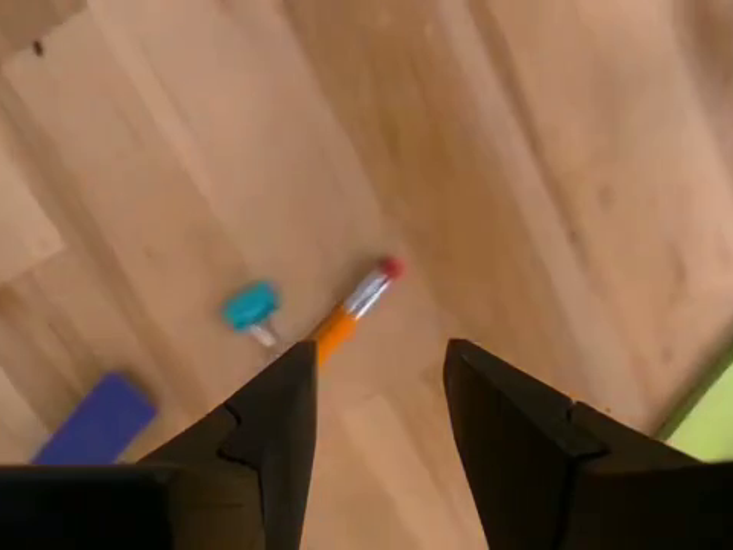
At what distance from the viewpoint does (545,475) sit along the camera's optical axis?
0.219ft

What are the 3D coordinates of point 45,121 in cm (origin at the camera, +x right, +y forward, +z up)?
(-9.0, 13.3, 4.3)

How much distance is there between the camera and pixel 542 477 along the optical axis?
0.221 ft

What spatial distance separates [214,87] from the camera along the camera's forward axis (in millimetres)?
134

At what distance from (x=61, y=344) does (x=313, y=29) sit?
0.12m

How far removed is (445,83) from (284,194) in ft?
0.18

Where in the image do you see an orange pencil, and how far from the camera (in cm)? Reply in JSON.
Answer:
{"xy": [362, 298], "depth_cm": 15.0}

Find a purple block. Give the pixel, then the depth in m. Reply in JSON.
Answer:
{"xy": [93, 420], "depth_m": 0.151}

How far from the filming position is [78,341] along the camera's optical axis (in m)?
0.15

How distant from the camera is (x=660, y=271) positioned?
15.4cm

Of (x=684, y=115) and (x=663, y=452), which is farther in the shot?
(x=684, y=115)

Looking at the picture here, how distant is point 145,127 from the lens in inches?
5.33

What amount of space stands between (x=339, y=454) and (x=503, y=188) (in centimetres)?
9.9

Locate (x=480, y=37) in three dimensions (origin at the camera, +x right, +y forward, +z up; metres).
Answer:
(0.030, 0.134, 0.063)

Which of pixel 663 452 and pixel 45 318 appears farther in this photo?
pixel 45 318

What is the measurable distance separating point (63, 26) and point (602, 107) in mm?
148

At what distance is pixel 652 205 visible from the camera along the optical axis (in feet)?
0.49

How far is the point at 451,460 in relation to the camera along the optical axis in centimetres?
16.8

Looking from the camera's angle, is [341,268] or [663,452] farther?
[341,268]
